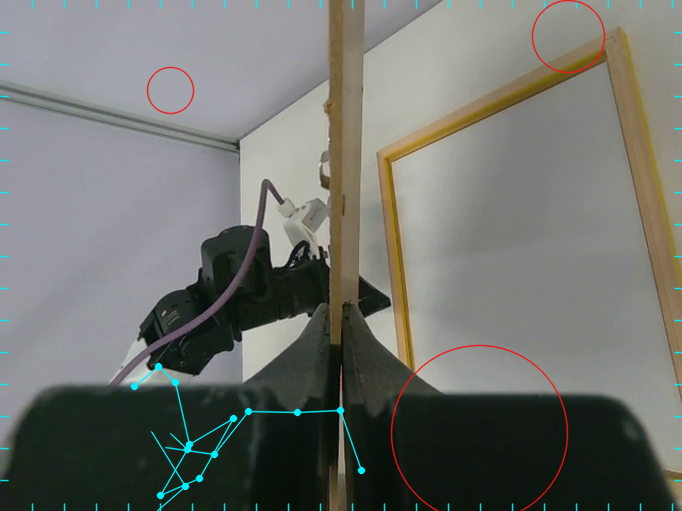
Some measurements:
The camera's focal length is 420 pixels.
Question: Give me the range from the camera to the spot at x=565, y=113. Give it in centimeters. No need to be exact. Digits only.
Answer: 48

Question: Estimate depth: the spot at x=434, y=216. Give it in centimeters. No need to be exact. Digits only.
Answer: 60

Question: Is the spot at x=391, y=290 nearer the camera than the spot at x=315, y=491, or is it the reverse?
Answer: spot at x=315, y=491

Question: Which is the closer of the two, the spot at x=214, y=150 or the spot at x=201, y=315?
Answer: spot at x=201, y=315

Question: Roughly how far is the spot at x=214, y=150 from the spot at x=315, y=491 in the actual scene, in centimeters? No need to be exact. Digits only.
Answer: 116

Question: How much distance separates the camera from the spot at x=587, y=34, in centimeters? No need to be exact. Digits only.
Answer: 48

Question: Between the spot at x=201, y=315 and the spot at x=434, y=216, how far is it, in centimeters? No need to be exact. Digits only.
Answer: 36

